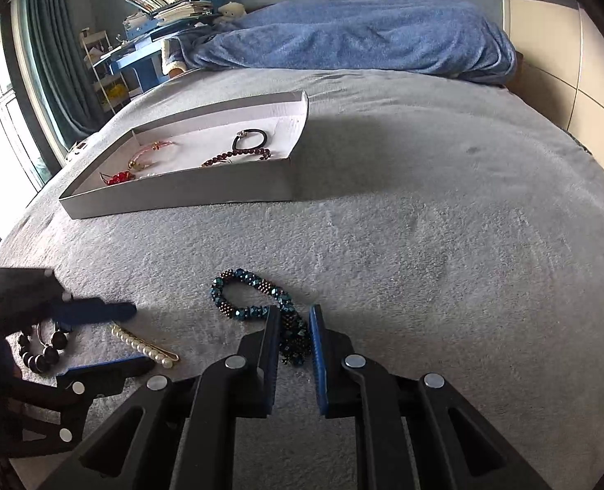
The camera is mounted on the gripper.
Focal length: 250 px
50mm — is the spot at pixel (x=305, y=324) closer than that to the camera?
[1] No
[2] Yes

[1]

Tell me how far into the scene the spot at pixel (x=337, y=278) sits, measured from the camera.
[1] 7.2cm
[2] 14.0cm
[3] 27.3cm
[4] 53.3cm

[2]

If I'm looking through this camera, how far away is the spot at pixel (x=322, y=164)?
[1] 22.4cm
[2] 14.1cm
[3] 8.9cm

[1]

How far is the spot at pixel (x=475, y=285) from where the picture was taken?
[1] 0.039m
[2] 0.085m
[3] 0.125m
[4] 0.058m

[3]

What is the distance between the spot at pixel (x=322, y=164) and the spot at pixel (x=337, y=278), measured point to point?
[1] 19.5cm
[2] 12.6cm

[2]

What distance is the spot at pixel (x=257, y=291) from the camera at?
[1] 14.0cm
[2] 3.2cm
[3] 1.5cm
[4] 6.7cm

[1]

